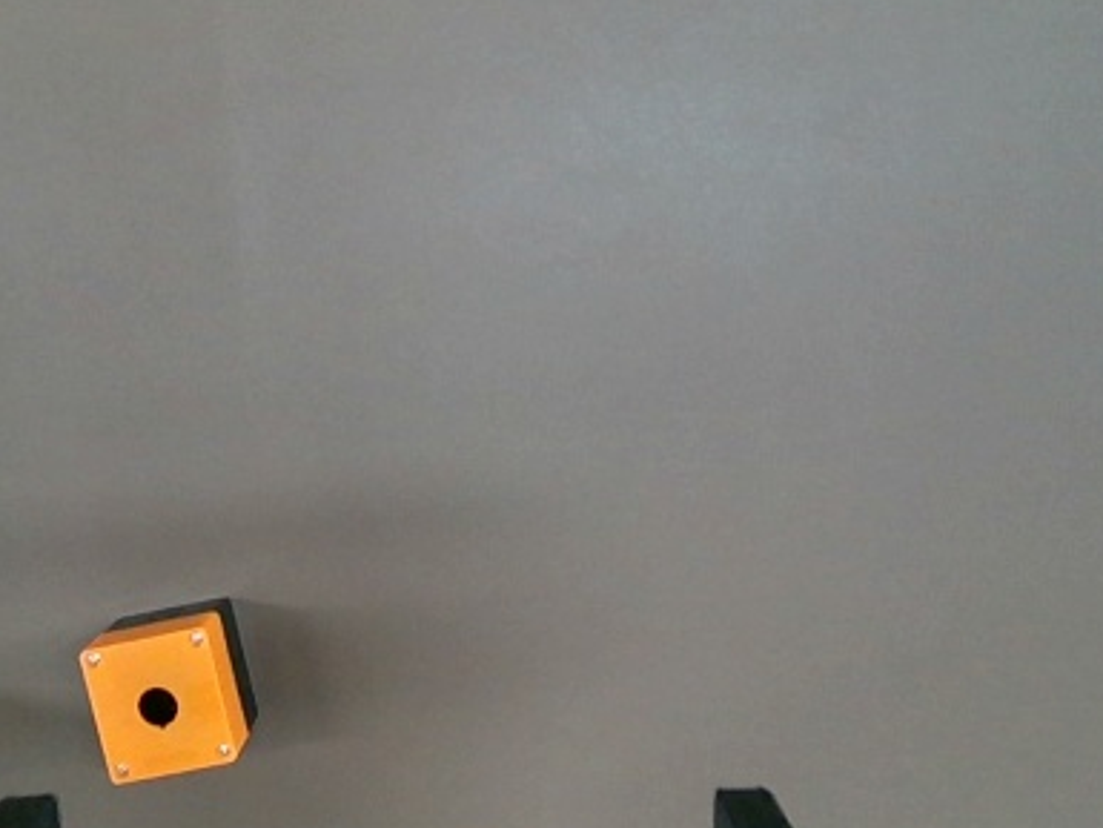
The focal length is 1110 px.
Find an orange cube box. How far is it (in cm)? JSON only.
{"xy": [173, 700], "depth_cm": 60.6}
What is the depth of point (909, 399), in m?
0.632
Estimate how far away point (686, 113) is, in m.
0.618
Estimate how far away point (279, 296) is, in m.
0.634
